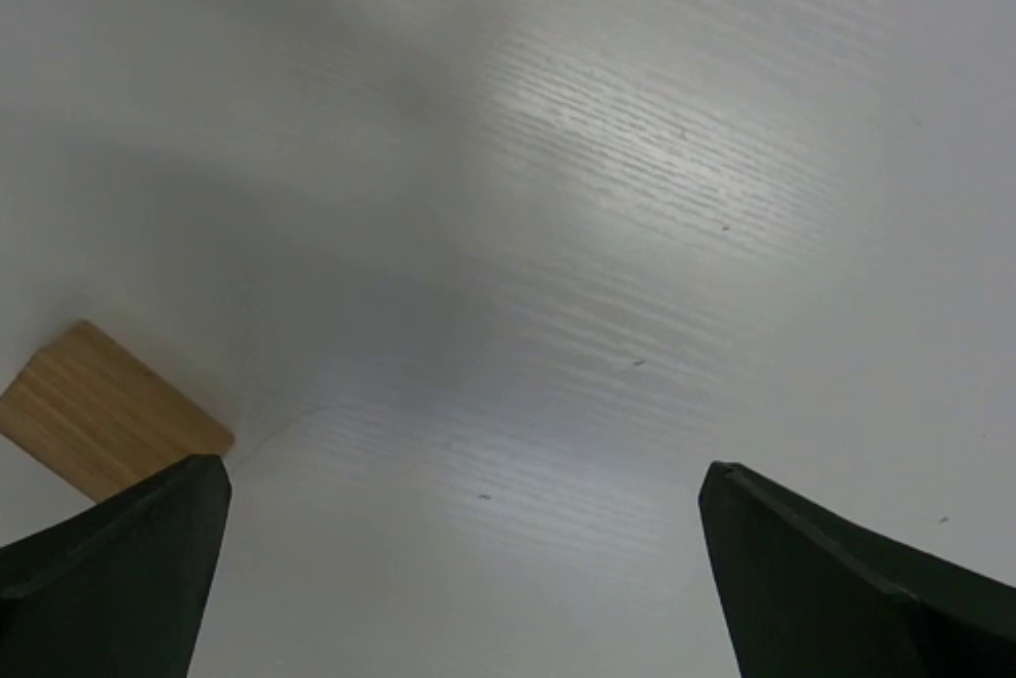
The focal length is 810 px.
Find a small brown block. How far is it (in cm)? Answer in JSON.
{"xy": [85, 407], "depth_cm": 22.5}
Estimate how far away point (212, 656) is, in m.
0.29
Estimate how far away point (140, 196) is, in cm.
23.2
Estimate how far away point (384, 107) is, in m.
0.23
